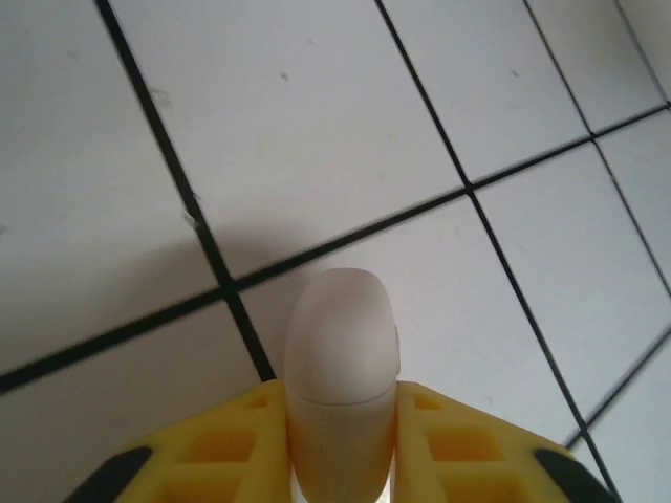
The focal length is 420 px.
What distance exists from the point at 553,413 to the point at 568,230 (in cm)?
7.8

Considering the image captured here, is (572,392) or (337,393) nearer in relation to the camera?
(337,393)

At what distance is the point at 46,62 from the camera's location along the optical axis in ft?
0.335

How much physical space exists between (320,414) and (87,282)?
0.063 meters

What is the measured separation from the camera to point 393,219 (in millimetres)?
139

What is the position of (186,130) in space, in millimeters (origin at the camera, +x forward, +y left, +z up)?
(114, 41, 34)

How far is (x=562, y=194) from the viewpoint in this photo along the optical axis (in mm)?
184

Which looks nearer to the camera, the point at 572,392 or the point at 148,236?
the point at 148,236

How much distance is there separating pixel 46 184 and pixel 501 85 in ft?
0.582

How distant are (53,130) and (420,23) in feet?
0.463

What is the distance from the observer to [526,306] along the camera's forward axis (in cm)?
15.7

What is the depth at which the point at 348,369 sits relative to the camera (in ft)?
0.231

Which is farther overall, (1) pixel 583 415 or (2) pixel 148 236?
(1) pixel 583 415

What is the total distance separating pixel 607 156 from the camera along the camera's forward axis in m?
0.210

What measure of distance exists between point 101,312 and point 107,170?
35 mm

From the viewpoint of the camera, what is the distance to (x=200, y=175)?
113 mm

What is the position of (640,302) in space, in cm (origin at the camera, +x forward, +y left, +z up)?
(19.1, -14.2, -2.3)

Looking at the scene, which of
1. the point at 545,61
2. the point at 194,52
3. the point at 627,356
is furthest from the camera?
the point at 545,61

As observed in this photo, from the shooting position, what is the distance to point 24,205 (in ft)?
0.304

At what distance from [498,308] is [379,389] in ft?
0.308

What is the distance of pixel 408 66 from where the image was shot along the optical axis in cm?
16.0

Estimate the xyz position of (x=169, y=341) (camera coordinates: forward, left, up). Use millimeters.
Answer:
(99, 39, -21)

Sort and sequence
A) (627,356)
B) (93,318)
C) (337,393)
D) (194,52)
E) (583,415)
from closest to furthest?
(337,393), (93,318), (194,52), (583,415), (627,356)
